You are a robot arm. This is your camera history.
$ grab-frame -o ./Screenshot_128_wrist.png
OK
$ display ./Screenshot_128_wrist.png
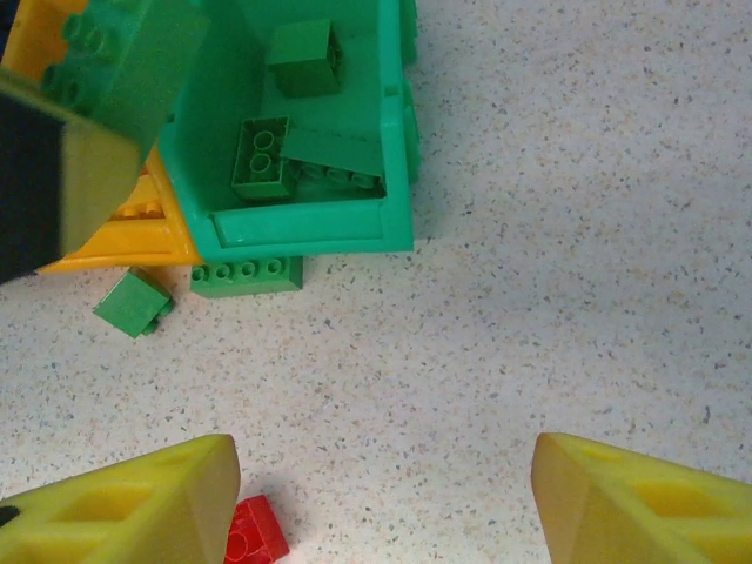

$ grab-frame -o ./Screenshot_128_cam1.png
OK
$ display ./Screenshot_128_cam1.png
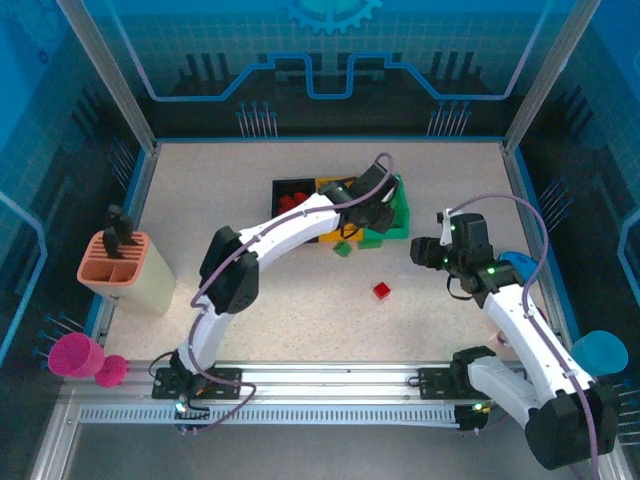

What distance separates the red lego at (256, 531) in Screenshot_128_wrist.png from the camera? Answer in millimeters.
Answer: 218 mm
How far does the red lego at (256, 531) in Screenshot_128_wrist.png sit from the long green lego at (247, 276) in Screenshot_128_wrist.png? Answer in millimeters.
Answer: 130 mm
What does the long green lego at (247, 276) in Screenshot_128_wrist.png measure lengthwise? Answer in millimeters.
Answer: 65 mm
